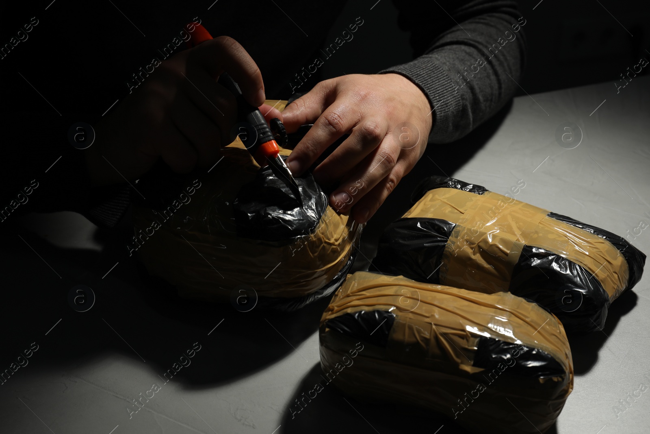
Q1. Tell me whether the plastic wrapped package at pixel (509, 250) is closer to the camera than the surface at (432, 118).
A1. Yes

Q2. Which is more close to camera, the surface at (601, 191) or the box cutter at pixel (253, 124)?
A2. The box cutter at pixel (253, 124)

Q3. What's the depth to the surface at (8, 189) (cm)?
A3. Roughly 58.0 cm

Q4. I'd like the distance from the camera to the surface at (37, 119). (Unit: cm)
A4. Roughly 58.0 cm

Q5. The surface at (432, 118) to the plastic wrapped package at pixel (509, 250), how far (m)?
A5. Roughly 0.193 m

